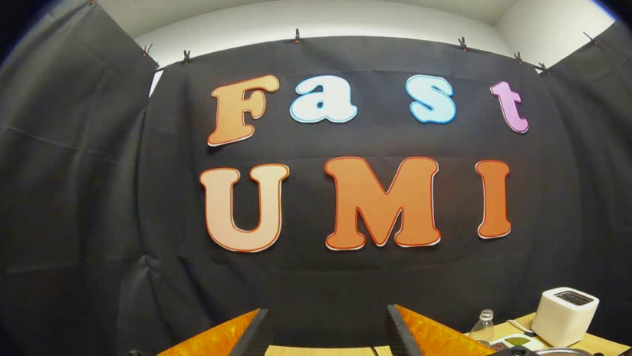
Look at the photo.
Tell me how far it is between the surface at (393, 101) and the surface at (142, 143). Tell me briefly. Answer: I'd say 41.4 in.
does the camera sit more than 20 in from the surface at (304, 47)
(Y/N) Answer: Y
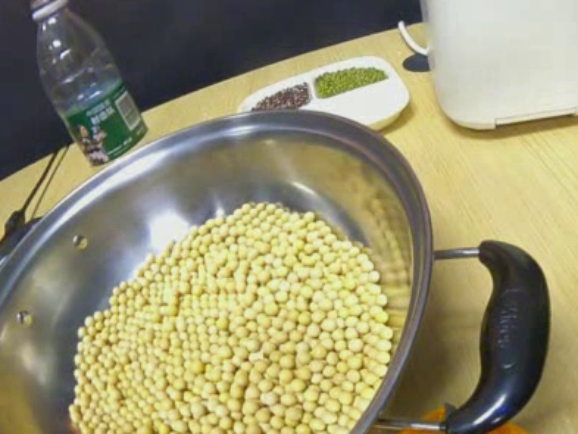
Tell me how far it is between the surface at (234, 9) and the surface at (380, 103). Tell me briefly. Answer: I'd say 14.4 in.
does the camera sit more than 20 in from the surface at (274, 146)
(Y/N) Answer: N
